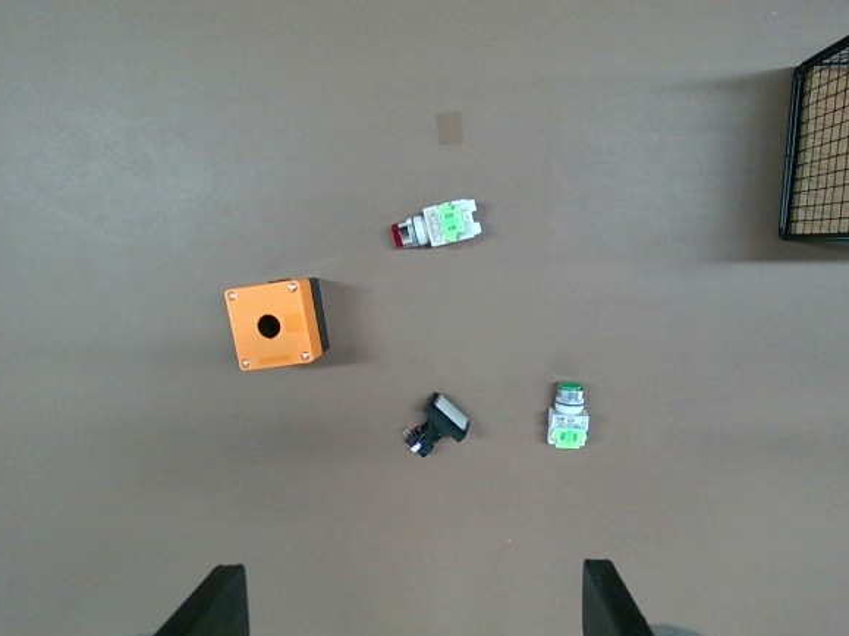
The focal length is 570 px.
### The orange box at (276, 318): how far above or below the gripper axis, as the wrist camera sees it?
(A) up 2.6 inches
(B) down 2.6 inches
A

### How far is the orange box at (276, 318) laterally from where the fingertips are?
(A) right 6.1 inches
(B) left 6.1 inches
B

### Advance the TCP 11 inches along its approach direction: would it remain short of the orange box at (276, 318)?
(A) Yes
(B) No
A

